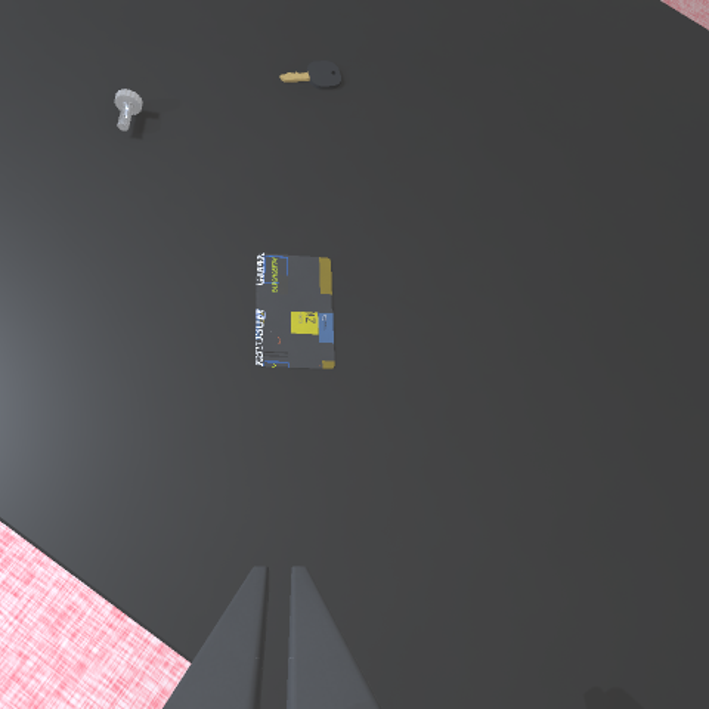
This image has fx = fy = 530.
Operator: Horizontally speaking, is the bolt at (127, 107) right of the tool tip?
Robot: no
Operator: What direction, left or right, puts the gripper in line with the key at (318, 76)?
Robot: right
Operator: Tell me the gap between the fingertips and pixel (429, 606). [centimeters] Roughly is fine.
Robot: approximately 22 centimeters
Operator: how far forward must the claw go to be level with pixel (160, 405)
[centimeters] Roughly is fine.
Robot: approximately 18 centimeters
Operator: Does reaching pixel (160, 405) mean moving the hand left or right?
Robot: left
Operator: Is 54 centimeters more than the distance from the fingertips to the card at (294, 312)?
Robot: yes
